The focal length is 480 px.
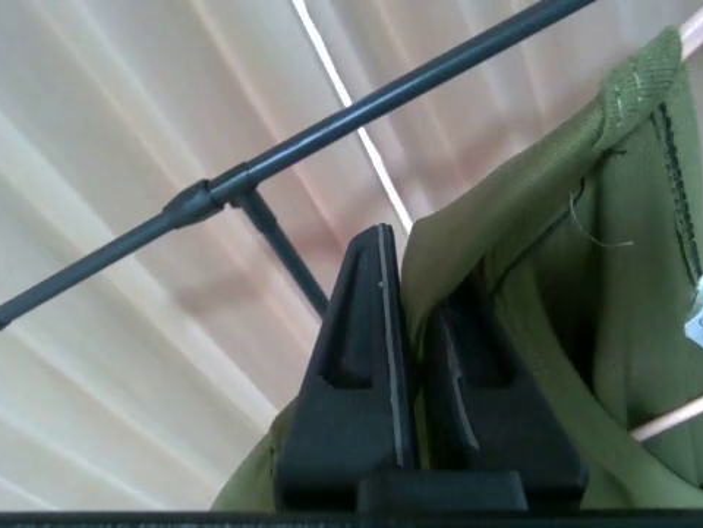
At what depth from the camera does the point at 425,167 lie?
2.291 feet

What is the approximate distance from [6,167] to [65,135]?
9.9 cm

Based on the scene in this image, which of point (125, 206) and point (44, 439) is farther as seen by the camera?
point (44, 439)

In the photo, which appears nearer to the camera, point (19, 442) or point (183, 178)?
point (183, 178)

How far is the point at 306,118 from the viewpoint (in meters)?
0.642

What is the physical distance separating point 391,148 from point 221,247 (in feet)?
1.012

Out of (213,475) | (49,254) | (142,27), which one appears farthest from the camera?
(213,475)

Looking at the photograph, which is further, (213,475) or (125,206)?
(213,475)

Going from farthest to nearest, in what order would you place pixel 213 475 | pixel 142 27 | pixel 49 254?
1. pixel 213 475
2. pixel 49 254
3. pixel 142 27

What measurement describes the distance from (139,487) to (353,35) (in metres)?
1.041

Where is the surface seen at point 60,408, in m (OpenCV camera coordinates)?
(-0.554, 0.274, 0.910)

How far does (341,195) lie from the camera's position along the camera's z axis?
0.716 meters

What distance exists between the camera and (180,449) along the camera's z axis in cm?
101.8

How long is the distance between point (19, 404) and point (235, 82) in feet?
2.352

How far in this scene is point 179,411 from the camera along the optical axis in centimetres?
95.7

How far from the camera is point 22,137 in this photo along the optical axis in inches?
24.26

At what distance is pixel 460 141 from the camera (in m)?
0.695

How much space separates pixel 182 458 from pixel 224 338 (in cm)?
37.5

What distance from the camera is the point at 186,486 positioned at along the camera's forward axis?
43.06 inches

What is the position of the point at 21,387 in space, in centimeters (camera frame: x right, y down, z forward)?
(-59.8, 22.4, 86.6)

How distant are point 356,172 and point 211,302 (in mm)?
335

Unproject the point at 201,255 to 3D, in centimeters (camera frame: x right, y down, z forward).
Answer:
(-24.0, -1.4, 76.1)

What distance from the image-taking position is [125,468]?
1.031 m
